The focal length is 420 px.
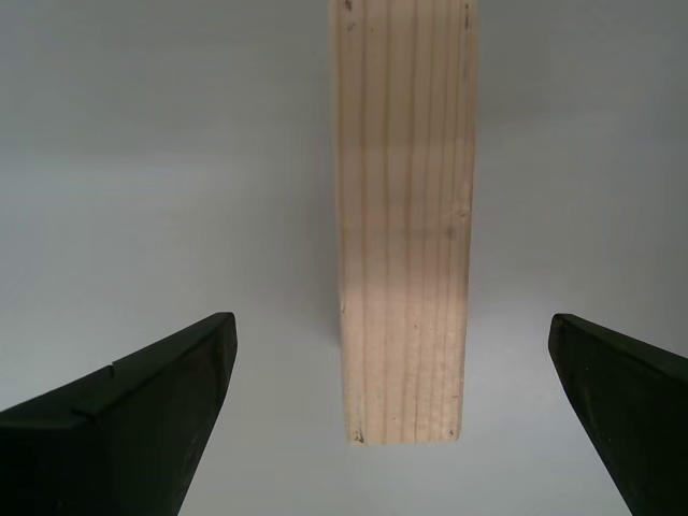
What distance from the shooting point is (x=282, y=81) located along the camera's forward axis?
0.559 ft

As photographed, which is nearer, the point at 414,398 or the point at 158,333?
the point at 414,398

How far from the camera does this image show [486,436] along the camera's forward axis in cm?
20.8

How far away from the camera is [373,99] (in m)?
0.10

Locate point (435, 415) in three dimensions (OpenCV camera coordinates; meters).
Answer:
(0.024, 0.045, 0.122)

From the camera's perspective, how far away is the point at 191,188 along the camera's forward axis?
0.595 ft

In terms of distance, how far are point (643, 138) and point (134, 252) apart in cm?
22.5

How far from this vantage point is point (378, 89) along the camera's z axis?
100mm

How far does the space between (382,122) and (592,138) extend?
4.70 inches

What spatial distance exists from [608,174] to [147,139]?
0.643ft

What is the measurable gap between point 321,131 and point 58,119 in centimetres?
11.1

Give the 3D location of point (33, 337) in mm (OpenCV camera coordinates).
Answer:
(-153, 37, 200)

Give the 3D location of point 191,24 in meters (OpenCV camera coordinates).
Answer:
(-0.064, -0.094, 0.166)

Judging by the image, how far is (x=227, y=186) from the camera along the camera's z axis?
0.18m

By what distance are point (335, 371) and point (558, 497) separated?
0.14 meters

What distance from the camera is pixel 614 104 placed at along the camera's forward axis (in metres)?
0.17

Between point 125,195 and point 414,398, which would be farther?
point 125,195

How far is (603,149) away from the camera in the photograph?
175 millimetres

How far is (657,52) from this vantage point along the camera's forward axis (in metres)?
0.17

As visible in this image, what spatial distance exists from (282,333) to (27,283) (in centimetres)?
12.0

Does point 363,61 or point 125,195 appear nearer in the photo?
point 363,61
